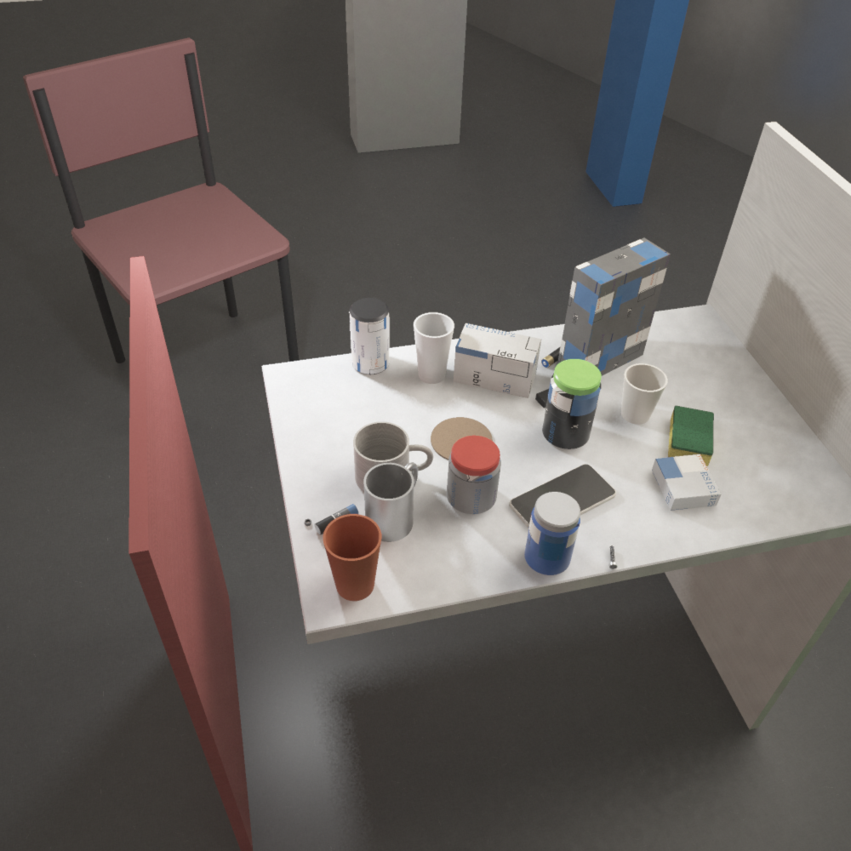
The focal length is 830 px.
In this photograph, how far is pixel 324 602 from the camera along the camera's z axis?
3.680ft

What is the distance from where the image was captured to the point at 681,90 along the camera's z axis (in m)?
3.673

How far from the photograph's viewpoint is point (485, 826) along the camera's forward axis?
157.6 cm

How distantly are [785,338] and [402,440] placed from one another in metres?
0.684

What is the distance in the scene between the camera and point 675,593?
1960 millimetres

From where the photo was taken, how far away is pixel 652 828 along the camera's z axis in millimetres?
1582

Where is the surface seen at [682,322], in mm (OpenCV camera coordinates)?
(488, -195, 1579)

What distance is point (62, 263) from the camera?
2.850 m

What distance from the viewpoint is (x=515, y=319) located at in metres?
2.691

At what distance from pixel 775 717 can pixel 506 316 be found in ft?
4.713

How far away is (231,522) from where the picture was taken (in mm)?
2077

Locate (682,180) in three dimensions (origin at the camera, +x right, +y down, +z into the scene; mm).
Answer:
(1042, -991, 3370)

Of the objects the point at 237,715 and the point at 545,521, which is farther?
the point at 237,715

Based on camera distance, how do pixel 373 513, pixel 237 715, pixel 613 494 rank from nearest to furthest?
pixel 373 513 < pixel 613 494 < pixel 237 715

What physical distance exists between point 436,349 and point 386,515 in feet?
1.122

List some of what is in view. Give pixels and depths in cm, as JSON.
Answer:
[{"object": "mug", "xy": [384, 448], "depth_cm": 129.6}]

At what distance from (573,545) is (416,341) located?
1.482ft

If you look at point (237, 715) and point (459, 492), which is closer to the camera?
point (459, 492)
